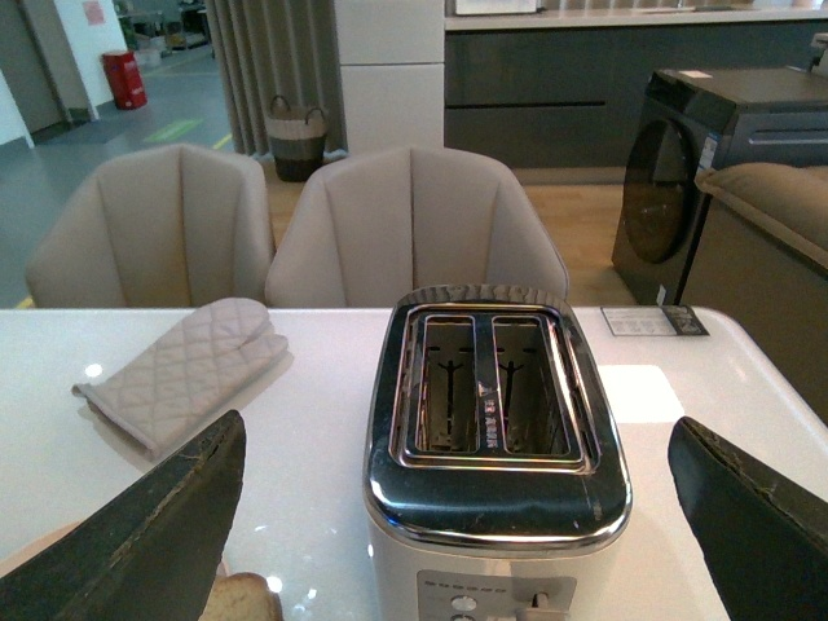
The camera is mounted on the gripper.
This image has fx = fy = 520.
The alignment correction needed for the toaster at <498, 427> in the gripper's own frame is 1.7 inches right and 5.8 inches down.
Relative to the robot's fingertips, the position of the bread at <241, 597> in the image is lower.
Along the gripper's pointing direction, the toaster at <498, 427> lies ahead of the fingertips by 6.5 inches.
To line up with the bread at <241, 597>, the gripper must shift left.
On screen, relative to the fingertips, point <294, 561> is lower.
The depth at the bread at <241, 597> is 14.4 inches.
